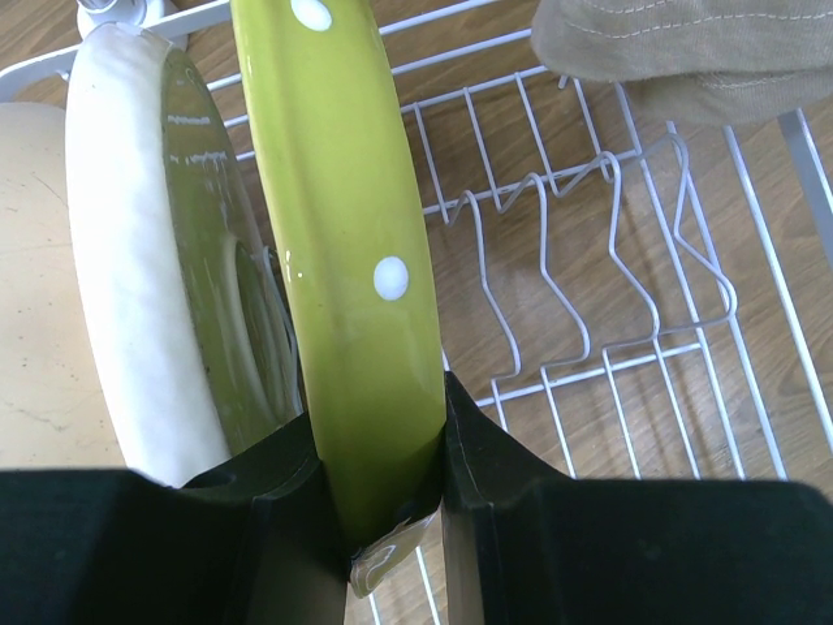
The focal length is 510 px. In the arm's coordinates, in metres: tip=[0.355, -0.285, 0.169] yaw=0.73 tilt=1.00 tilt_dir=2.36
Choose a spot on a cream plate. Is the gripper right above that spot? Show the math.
Cream plate: at (33, 339)
Going straight down, the gripper lands at: (398, 382)
Gap right in the picture ≈ -0.083 m
Gap up in the picture ≈ 0.010 m
Picture right, in the arm's axes = (cos(yaw), sin(yaw)) = (cos(0.73), sin(0.73)) = (0.745, 0.667)
Picture up, in the arm's axes = (-sin(yaw), cos(yaw)) = (-0.667, 0.745)
Move = gap right × picture right + gap up × picture up = -0.083 × (0.745, 0.667) + 0.010 × (-0.667, 0.745) = (-0.069, -0.048) m
New position = tip + move = (0.355, -0.285) + (-0.069, -0.048) = (0.286, -0.333) m
Distance to move = √((-0.069)² + (-0.048)²) = 0.084 m
Lined up (within 0.02 m)? 0.084 ≥ 0.02, so no
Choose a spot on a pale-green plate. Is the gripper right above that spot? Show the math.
Pale-green plate: at (145, 261)
Going straight down, the gripper lands at: (398, 382)
Gap right in the picture ≈ -0.042 m
Gap up in the picture ≈ 0.023 m
Picture right, in the arm's axes = (cos(yaw), sin(yaw)) = (cos(0.73), sin(0.73)) = (0.745, 0.667)
Picture up, in the arm's axes = (-sin(yaw), cos(yaw)) = (-0.667, 0.745)
Move = gap right × picture right + gap up × picture up = -0.042 × (0.745, 0.667) + 0.023 × (-0.667, 0.745) = (-0.047, -0.011) m
New position = tip + move = (0.355, -0.285) + (-0.047, -0.011) = (0.308, -0.296) m
Distance to move = √((-0.047)² + (-0.011)²) = 0.048 m
Lined up (within 0.02 m)? 0.048 ≥ 0.02, so no
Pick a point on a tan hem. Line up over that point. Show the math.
Tan hem: at (690, 54)
Going straight down, the gripper lands at: (398, 382)
Gap right in the picture ≈ 0.077 m
Gap up in the picture ≈ 0.081 m
Picture right, in the arm's axes = (cos(yaw), sin(yaw)) = (cos(0.73), sin(0.73)) = (0.745, 0.667)
Picture up, in the arm's axes = (-sin(yaw), cos(yaw)) = (-0.667, 0.745)
Move = gap right × picture right + gap up × picture up = 0.077 × (0.745, 0.667) + 0.081 × (-0.667, 0.745) = (0.003, 0.112) m
New position = tip + move = (0.355, -0.285) + (0.003, 0.112) = (0.358, -0.173) m
Distance to move = √(0.003² + 0.112²) = 0.112 m
Already lined up (within 0.02 m)? 0.112 ≥ 0.02, so no
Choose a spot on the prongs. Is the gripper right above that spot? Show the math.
Prongs: at (577, 318)
Going straight down, the gripper lands at: (398, 382)
Gap right in the picture ≈ 0.082 m
Gap up in the picture ≈ 0.036 m
Picture right, in the arm's axes = (cos(yaw), sin(yaw)) = (cos(0.73), sin(0.73)) = (0.745, 0.667)
Picture up, in the arm's axes = (-sin(yaw), cos(yaw)) = (-0.667, 0.745)
Move = gap right × picture right + gap up × picture up = 0.082 × (0.745, 0.667) + 0.036 × (-0.667, 0.745) = (0.037, 0.082) m
New position = tip + move = (0.355, -0.285) + (0.037, 0.082) = (0.392, -0.203) m
Distance to move = √(0.037² + 0.082²) = 0.090 m
Lined up (within 0.02 m)? 0.090 ≥ 0.02, so no
